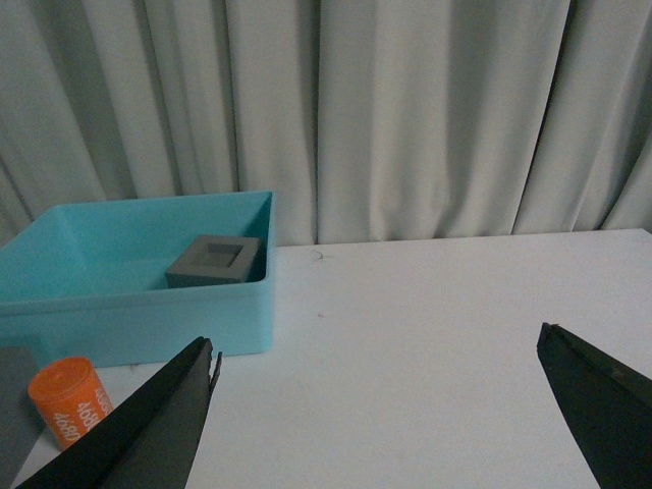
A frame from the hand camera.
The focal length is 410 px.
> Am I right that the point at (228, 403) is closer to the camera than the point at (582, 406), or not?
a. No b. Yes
a.
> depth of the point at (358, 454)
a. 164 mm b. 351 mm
b.
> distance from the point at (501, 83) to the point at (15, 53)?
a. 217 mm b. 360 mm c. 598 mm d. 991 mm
c.
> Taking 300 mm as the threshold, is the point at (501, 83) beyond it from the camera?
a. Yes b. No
a.
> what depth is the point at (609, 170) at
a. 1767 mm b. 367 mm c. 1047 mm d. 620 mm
d.
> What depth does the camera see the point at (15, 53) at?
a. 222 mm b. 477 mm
b.
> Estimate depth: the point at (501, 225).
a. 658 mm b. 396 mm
a.
